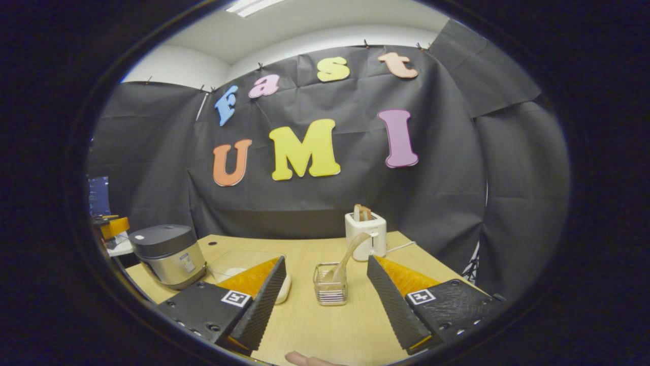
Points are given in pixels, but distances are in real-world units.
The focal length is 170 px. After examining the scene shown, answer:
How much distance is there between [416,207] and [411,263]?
1.092ft

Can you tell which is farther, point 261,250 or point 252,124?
point 252,124

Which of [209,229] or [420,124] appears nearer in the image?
[420,124]

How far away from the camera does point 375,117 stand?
26.44 inches

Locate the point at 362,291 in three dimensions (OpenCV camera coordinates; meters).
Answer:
(0.105, 0.279, 0.368)

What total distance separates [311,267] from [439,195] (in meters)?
0.65

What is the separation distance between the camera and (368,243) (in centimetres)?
52.1

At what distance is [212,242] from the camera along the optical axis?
0.79 metres

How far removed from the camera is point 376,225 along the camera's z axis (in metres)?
0.52

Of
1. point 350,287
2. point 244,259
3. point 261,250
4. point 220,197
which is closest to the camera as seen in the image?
point 350,287

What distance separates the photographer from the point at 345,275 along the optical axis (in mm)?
327

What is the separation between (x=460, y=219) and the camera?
57.6 cm

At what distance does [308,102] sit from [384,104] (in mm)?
395

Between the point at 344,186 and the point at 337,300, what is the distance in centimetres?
54.8

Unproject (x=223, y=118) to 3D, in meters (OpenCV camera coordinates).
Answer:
(-0.705, -0.640, 0.900)

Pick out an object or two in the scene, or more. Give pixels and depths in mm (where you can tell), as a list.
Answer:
- wooden spoon [348, 257]
- rice cooker [165, 253]
- white toaster [379, 229]: 515 mm
- wire chopstick holder [330, 287]

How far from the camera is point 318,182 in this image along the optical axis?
2.541ft

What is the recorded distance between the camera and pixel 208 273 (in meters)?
0.43
